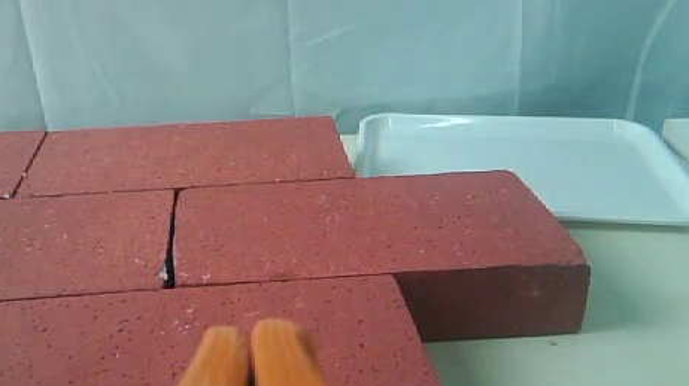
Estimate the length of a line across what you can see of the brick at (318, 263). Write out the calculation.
Physical size ≈ 23.3 cm
Opposite edges: (176, 272), (579, 249)
Size in pixels = √((579 − 176)² + (272 − 249)²) = 404 px
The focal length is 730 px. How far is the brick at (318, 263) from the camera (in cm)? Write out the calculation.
Distance = focal length × physical size ÷ size in pixels = 730 × 23.3 ÷ 404 = 42.1 cm
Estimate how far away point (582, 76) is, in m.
0.721
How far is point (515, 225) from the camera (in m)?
0.452
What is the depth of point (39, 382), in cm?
34.1
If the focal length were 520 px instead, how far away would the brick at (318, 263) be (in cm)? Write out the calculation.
Distance = focal length × physical size ÷ size in pixels = 520 × 23.3 ÷ 404 = 30.0 cm
